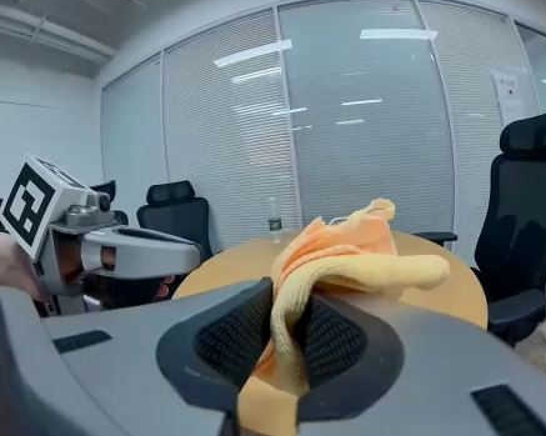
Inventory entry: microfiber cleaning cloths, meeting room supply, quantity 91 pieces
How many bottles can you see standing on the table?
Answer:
One
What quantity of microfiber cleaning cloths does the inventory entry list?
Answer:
91 pieces
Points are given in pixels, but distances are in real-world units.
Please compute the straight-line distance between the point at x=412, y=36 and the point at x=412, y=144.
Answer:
Roughly 0.84 m.
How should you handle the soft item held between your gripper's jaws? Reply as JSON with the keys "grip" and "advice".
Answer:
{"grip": "gentle but secure", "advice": "Keep the fabric pinched between the jaws, move slowly, and lower it onto the table before opening."}
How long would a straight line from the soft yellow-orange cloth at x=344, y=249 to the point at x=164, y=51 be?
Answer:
It's about 2.20 m.
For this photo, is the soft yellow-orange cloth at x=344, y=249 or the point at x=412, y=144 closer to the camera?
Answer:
The soft yellow-orange cloth at x=344, y=249 is the nearer one.
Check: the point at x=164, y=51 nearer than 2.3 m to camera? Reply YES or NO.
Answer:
YES
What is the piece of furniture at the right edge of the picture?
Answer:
A black office chair
